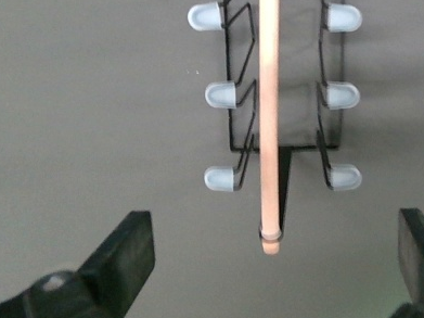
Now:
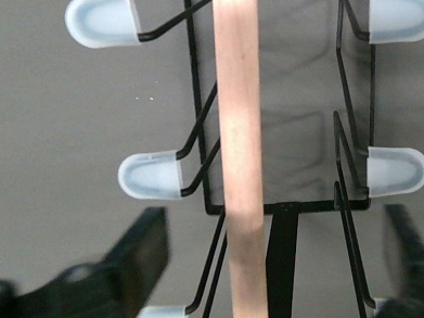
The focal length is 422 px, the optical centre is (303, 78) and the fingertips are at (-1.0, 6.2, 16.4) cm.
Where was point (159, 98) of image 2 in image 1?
[203, 72]
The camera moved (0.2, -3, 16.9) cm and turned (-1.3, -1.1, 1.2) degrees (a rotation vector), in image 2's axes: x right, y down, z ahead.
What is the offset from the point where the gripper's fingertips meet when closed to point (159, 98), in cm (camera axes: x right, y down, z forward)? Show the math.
In image 1: (203, 72)
Lens distortion: small
Without the rotation = (203, 72) rotated by (1.3, 1.1, -1.2) degrees = (211, 64)
Parallax in x = 211 - 159 = 52 px
Pixels from centre = 211 - 303 = -92 px
Depth = (focal length * move right - pixels from centre * move ahead) / parallax = (422 * 0.2 - (-92) * 16.9) / 52 = (84.4 - (-1554.8)) / 52 = 1639.2 / 52 = 31.5 cm
Right of the camera = (x - centre x) * depth / focal length = (159 - 303) * 31.5 / 422 = -10.7 cm
Down from the camera = (y - centre y) * depth / focal length = (98 - 78) * 31.5 / 422 = 1.5 cm
Offset = (right, down, depth) - fingertips = (-10.7, 1.5, 31.5) - (-1.0, 6.2, 16.4) = (-9.7, -4.7, 15.1) cm
Is that point where the fingertips would close? no
